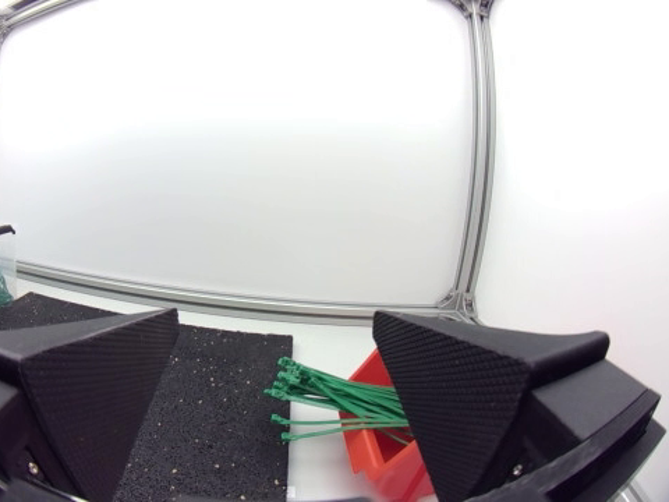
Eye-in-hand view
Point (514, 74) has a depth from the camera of 19 inches.
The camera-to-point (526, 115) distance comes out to 18 inches.
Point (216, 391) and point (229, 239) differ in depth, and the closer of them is point (216, 391).
